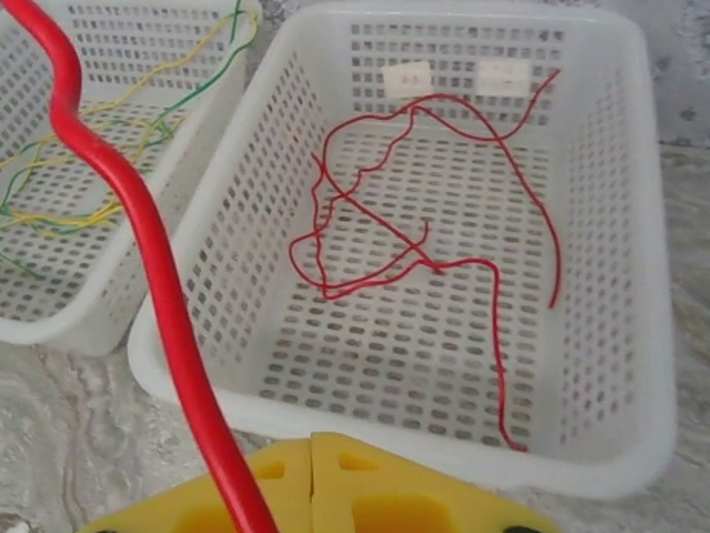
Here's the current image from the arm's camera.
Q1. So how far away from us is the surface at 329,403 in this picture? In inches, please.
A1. 15 inches

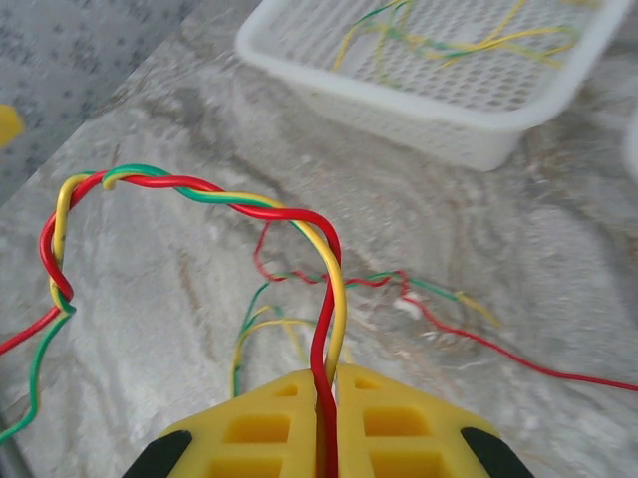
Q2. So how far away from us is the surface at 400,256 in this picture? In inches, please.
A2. 12 inches

